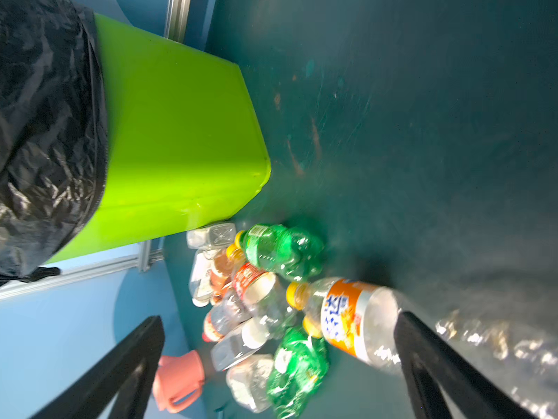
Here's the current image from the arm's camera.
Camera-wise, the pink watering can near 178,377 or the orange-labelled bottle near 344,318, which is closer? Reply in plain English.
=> Of the orange-labelled bottle near 344,318 and the pink watering can near 178,377, the one nearer the lens is the orange-labelled bottle.
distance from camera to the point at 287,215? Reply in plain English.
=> Seen from the camera, the point at 287,215 lies at a depth of 35.3 centimetres.
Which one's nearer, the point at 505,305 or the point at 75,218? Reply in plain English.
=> From the camera's viewpoint, the closer of the point at 505,305 and the point at 75,218 is the point at 505,305.
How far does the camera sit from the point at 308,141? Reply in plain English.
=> The camera is separated from the point at 308,141 by 30.6 centimetres.
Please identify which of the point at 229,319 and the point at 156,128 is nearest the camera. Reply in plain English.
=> Comparing how far the point at 229,319 and the point at 156,128 are from the camera, the nearer is the point at 156,128.
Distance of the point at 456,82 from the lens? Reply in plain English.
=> The estimated depth of the point at 456,82 from the camera is 18.3 centimetres.
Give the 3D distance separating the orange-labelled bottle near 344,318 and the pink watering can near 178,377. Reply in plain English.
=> The straight-line distance between the orange-labelled bottle near 344,318 and the pink watering can near 178,377 is 67.7 centimetres.
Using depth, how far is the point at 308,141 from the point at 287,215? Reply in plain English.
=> Straight-line distance, the point at 308,141 to the point at 287,215: 10.6 centimetres.
